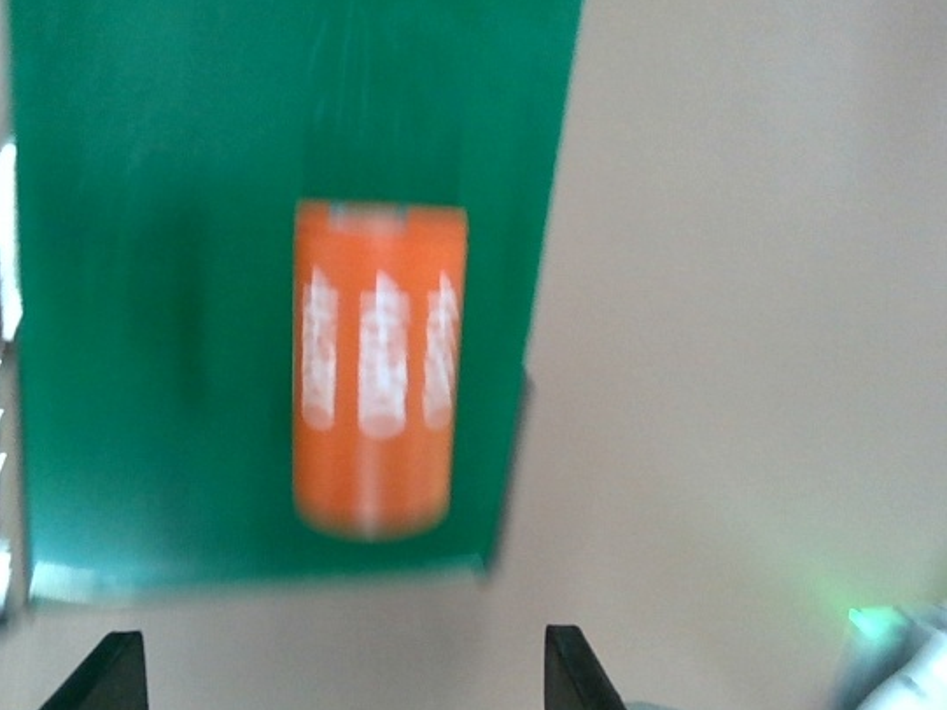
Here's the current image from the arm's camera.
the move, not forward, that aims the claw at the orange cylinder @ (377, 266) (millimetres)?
7 to the right and 92 up
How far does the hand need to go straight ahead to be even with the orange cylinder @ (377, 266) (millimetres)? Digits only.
13
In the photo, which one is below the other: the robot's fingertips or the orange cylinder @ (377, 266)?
the robot's fingertips
